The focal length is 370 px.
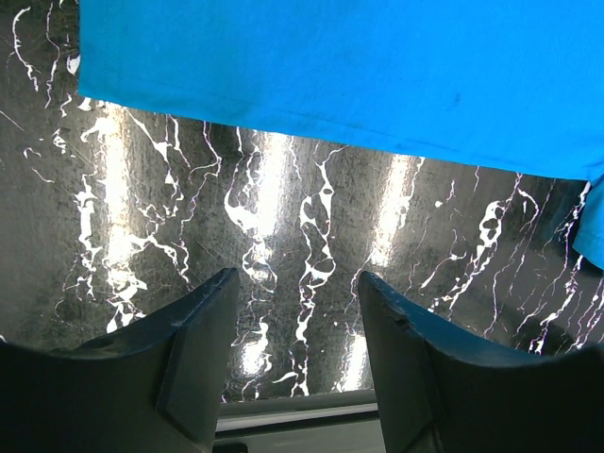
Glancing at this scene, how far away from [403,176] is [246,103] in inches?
5.09

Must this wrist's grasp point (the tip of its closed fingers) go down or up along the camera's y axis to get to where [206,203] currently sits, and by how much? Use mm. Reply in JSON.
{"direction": "up", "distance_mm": 37}

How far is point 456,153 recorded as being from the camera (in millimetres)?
282

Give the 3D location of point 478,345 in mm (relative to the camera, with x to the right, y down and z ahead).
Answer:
(36, 24, 75)

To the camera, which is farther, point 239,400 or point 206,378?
point 239,400

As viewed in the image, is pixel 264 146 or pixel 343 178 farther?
pixel 343 178

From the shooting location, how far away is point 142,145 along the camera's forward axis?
225 mm

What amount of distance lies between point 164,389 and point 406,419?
0.054 m

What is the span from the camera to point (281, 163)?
0.829ft

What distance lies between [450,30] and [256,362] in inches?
11.51

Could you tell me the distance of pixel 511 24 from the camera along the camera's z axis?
253 millimetres

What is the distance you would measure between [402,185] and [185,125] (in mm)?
163

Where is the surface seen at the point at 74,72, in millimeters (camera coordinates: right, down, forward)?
(-127, -88, 202)

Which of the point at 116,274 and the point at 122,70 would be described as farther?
the point at 116,274

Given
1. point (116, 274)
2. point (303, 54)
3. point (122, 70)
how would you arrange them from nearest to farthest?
1. point (122, 70)
2. point (303, 54)
3. point (116, 274)

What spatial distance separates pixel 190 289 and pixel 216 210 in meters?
0.064

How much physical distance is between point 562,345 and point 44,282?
516mm

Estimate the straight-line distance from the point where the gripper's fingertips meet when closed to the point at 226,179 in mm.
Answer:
122

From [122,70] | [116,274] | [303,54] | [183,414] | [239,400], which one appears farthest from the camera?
[239,400]

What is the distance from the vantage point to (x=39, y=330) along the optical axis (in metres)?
0.253

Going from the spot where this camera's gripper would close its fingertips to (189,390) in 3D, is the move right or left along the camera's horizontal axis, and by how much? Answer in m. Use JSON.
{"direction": "left", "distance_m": 0.026}

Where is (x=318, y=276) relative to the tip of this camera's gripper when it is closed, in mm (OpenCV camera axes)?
(14, 18, 147)

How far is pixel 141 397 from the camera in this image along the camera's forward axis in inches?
2.47

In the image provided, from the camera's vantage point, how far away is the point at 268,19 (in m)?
0.214

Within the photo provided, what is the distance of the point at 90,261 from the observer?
0.244m

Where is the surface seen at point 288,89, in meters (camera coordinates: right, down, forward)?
(-0.010, -0.089, 0.232)

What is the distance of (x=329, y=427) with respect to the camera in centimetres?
37.0
